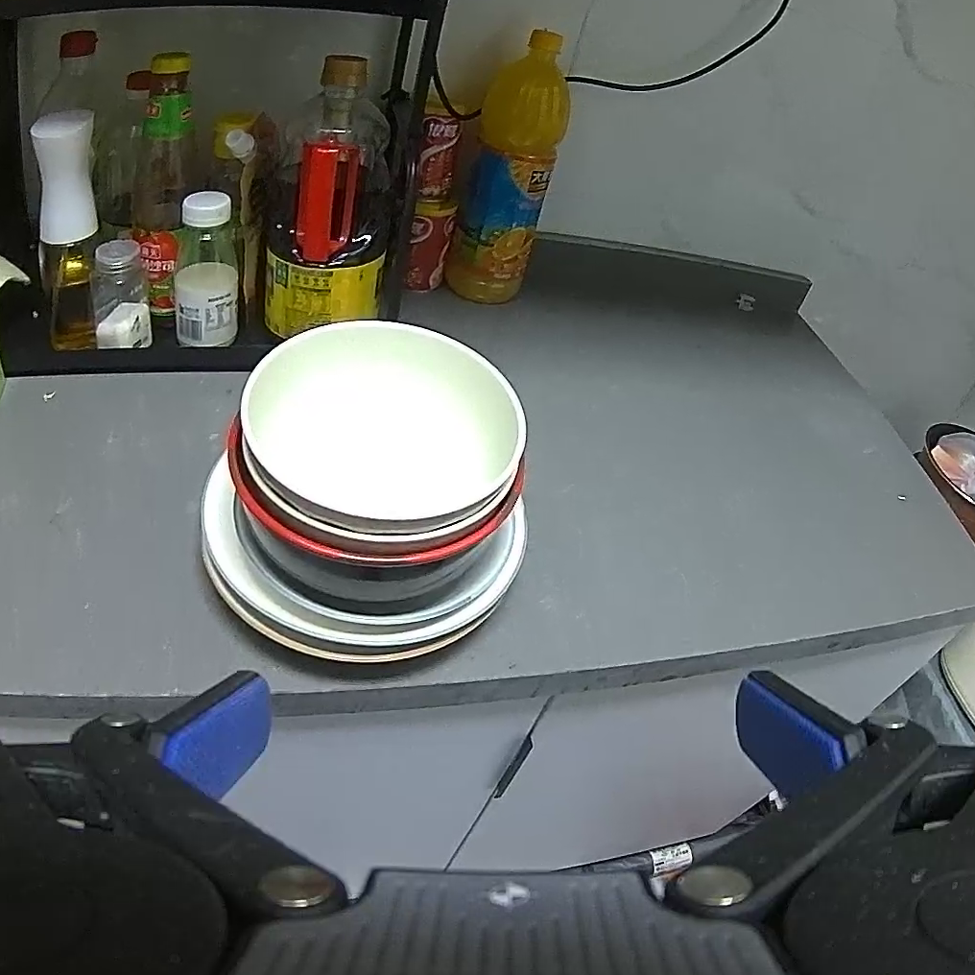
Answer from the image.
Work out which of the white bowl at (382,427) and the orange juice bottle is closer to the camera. white bowl
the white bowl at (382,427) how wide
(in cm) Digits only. 14.9
